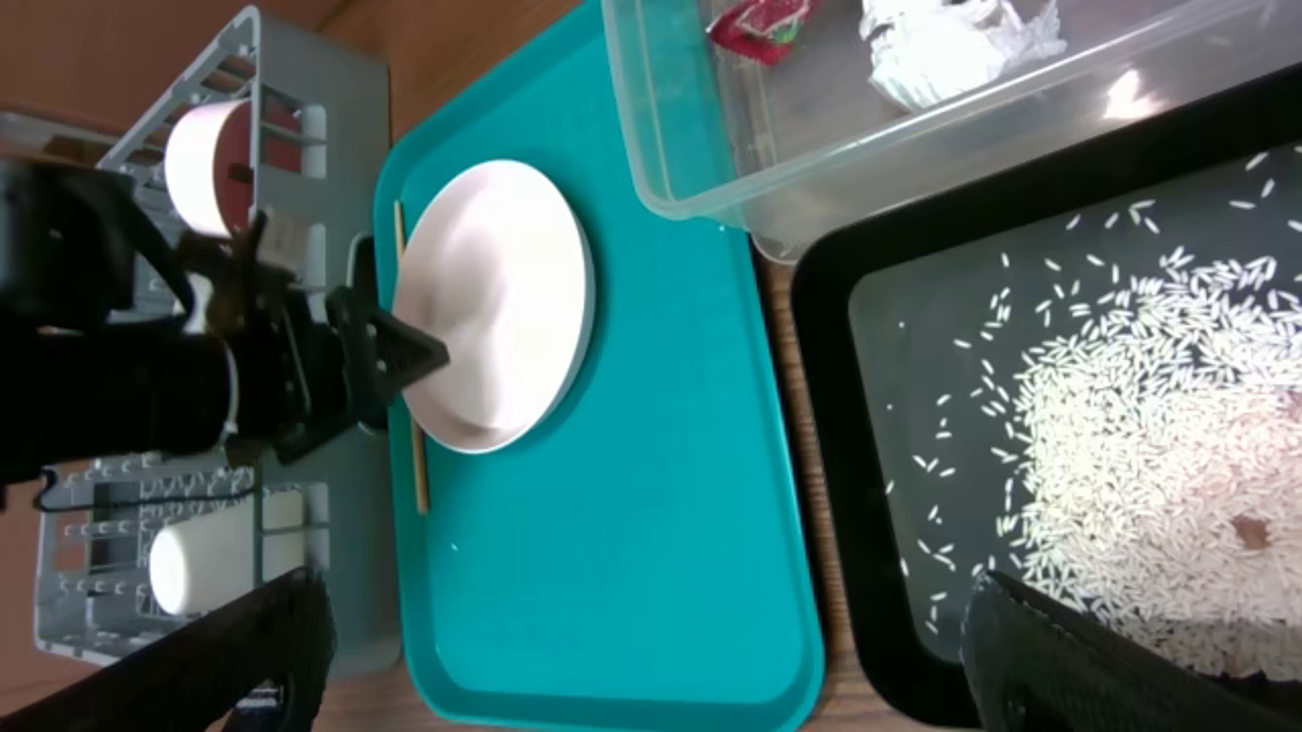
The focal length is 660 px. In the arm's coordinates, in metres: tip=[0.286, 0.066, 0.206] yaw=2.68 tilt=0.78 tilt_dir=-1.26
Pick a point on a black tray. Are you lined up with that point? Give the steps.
Black tray: at (1246, 120)
Spot straight below the gripper: (943, 494)
Gap right in the image ≈ 0.097 m
Gap up in the image ≈ 0.121 m
Image right, in the arm's axes = (cos(yaw), sin(yaw)) = (cos(2.68), sin(2.68)) = (-0.895, 0.445)
Image up, in the arm's axes = (-sin(yaw), cos(yaw)) = (-0.445, -0.895)
Move = gap right × image right + gap up × image up = 0.097 × (-0.895, 0.445) + 0.121 × (-0.445, -0.895) = (-0.141, -0.065) m
New position = tip + move = (0.286, 0.066) + (-0.141, -0.065) = (0.145, 0.001) m
Length of the move = √((-0.141)² + (-0.065)²) = 0.155 m
Lined up (within 0.02 m)? 0.155 ≥ 0.02, so no
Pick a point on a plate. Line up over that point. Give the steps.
Plate: at (495, 271)
Spot straight below the gripper: (943, 494)
Gap right in the image ≈ -0.270 m
Gap up in the image ≈ 0.130 m
Image right, in the arm's axes = (cos(yaw), sin(yaw)) = (cos(2.68), sin(2.68)) = (-0.895, 0.445)
Image up, in the arm's axes = (-sin(yaw), cos(yaw)) = (-0.445, -0.895)
Move = gap right × image right + gap up × image up = -0.270 × (-0.895, 0.445) + 0.130 × (-0.445, -0.895) = (0.184, -0.237) m
New position = tip + move = (0.286, 0.066) + (0.184, -0.237) = (0.470, -0.171) m
Length of the move = √(0.184² + (-0.237)²) = 0.300 m
Already lined up (within 0.02 m)? 0.300 ≥ 0.02, so no
